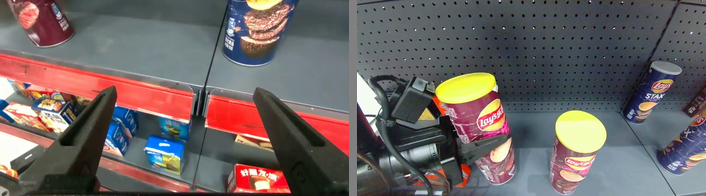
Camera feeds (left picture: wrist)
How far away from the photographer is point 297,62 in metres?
0.23

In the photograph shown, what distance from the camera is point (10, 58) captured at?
0.28 meters

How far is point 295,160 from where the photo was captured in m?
0.08

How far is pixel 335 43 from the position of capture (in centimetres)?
25.2

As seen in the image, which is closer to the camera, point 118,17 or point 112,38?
point 112,38

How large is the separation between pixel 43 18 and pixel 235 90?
0.920 ft

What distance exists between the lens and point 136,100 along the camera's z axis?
0.776 feet

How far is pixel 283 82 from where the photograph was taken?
0.21 metres

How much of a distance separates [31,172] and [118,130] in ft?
1.58

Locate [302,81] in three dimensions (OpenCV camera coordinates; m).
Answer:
(0.154, -0.020, 0.212)

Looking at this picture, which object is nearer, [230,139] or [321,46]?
[321,46]

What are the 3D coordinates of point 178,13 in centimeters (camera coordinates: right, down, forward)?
(0.8, -16.3, 34.0)

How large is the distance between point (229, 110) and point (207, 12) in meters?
0.22

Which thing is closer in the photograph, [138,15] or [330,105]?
[330,105]

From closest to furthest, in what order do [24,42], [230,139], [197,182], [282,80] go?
[282,80], [24,42], [197,182], [230,139]

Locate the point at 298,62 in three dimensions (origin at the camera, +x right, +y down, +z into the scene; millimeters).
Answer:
(164, -47, 233)

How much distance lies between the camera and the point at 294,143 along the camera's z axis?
3.24 inches

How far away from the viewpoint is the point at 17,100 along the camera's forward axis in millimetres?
710

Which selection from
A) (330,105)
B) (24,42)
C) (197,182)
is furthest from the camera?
(197,182)

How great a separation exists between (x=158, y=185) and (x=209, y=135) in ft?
0.77

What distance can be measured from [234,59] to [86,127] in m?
0.21

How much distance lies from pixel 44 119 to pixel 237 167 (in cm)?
60.0

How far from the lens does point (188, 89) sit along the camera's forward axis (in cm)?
21.4
